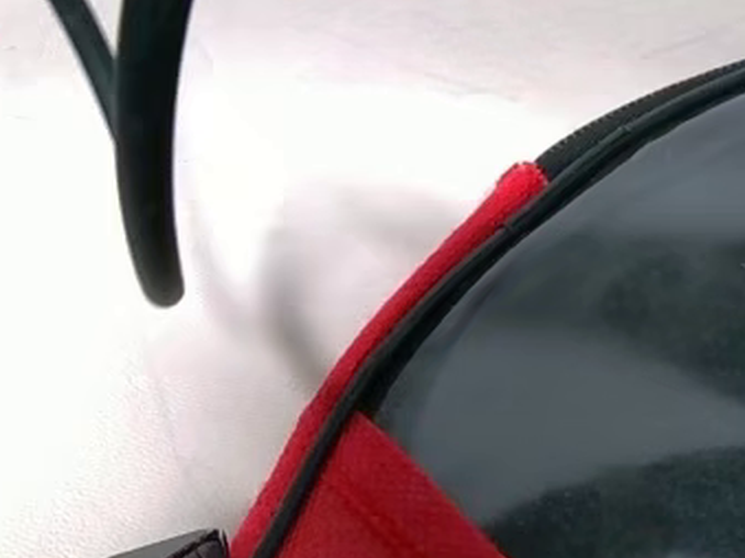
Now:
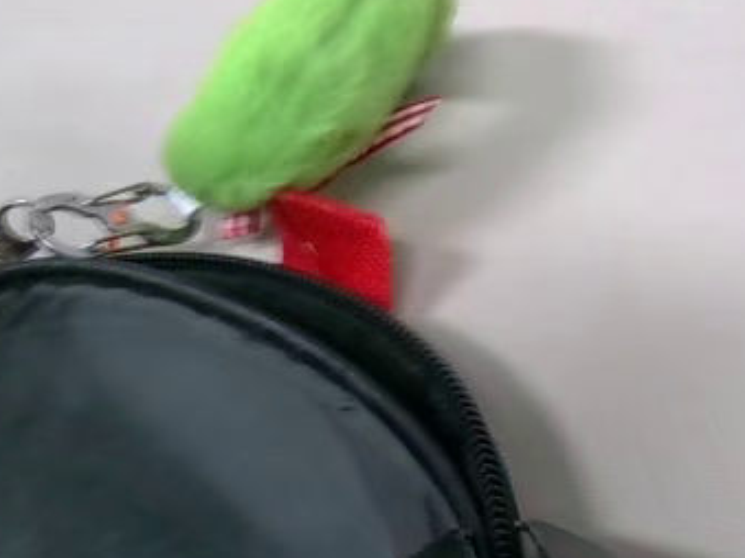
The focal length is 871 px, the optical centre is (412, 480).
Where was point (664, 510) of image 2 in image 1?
out of view
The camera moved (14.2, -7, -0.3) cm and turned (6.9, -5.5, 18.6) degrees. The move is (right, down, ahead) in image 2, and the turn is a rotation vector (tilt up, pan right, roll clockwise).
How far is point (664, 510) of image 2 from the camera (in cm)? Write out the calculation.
Match in image 1: out of view, so can't triangulate
Depth by eye ≈ 11.6 cm
